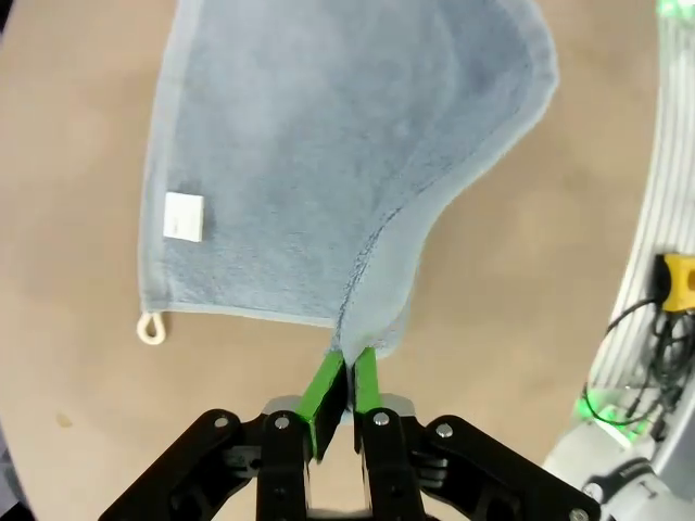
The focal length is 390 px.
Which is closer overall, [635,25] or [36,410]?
[635,25]

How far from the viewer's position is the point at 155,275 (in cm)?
26.9

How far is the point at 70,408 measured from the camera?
29.1cm

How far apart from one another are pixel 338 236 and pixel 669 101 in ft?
1.801

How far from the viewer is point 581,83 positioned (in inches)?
10.16

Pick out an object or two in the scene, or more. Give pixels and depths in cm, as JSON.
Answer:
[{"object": "towel", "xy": [327, 152], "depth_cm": 25.9}]

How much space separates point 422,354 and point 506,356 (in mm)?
77

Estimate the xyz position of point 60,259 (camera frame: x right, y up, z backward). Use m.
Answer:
(-0.231, 0.007, -0.258)

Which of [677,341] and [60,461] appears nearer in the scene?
[60,461]

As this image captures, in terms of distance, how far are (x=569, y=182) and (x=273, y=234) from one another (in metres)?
0.236

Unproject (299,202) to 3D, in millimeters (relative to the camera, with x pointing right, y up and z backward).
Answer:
(-33, 45, -266)

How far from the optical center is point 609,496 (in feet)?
1.261

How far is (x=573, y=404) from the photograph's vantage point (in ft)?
1.105

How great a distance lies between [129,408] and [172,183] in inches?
7.85

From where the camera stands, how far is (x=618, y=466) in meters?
0.408

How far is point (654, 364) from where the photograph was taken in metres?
0.476

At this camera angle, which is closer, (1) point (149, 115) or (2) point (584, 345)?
(1) point (149, 115)

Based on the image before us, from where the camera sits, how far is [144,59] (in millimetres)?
228
